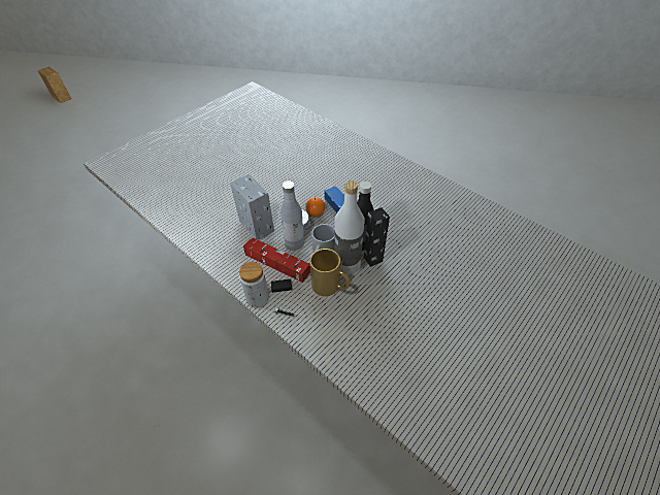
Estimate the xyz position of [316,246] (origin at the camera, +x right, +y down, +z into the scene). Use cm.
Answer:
(-3.9, -0.1, 113.1)

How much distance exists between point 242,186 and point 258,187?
0.045 metres

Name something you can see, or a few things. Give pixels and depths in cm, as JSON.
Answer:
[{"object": "mug", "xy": [323, 235], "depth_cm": 117.9}, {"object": "jar", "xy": [254, 284], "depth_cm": 98.2}, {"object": "bottle", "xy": [350, 231], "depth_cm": 99.5}, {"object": "box", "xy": [253, 206], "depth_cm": 111.5}]

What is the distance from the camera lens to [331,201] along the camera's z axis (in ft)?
4.238

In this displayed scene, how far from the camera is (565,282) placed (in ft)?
3.659

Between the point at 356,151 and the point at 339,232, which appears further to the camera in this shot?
the point at 356,151

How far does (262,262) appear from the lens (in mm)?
1155

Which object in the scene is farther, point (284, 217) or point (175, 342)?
point (175, 342)

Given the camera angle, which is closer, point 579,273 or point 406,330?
point 406,330

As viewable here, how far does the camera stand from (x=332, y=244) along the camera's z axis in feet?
3.696

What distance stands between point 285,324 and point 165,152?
890 millimetres

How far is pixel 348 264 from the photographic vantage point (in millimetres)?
1097

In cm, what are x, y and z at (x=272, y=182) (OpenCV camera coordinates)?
(-20.0, -22.9, 139.3)

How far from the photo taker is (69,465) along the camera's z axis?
1.421 metres

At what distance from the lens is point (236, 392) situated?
1588mm

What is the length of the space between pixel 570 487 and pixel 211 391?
4.083ft

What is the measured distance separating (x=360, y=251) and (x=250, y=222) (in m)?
0.343

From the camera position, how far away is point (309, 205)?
124.4 centimetres
